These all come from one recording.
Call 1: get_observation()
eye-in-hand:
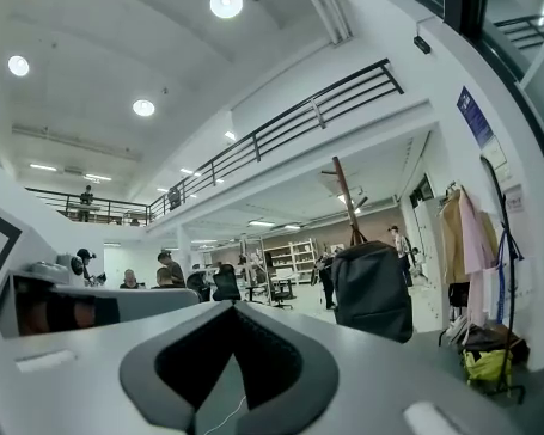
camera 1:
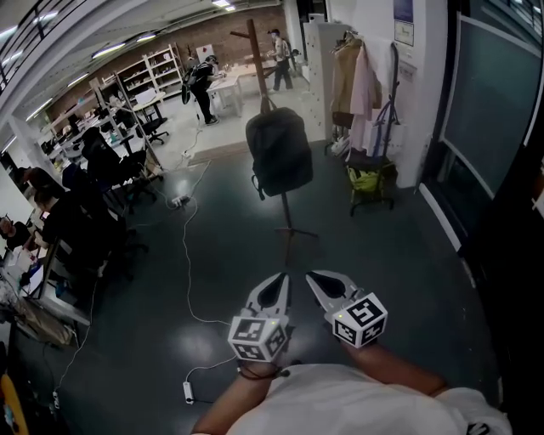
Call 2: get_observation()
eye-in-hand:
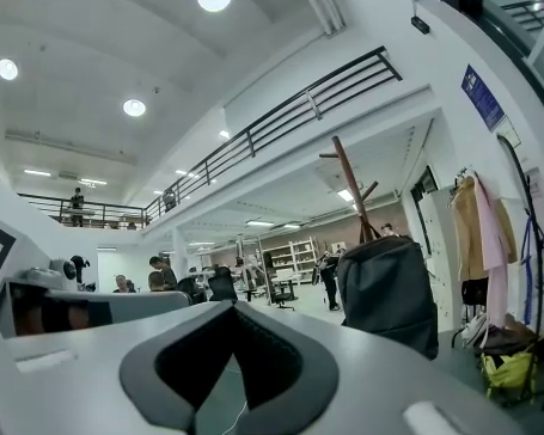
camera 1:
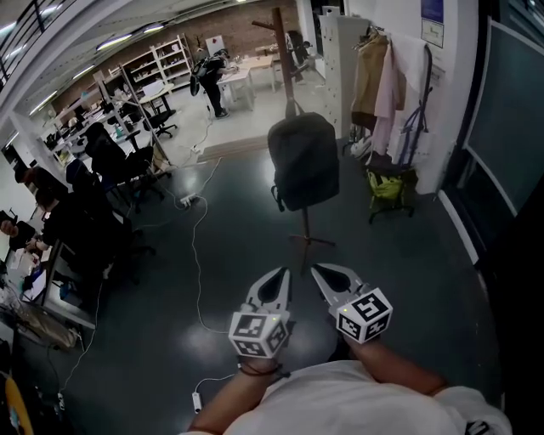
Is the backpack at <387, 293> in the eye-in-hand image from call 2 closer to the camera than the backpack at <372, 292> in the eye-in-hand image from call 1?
yes
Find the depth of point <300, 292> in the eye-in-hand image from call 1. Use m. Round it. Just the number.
5.8
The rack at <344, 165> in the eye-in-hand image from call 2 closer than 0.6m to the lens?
no
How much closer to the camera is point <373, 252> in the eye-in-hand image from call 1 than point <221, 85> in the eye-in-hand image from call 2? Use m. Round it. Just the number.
2.9
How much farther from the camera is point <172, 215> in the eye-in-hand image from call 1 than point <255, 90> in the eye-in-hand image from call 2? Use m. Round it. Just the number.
1.1
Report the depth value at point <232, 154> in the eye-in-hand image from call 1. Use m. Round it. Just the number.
3.8
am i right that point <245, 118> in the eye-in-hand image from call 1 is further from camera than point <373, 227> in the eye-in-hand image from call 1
no
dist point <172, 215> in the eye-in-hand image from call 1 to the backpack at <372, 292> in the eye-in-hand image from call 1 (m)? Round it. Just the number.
5.0
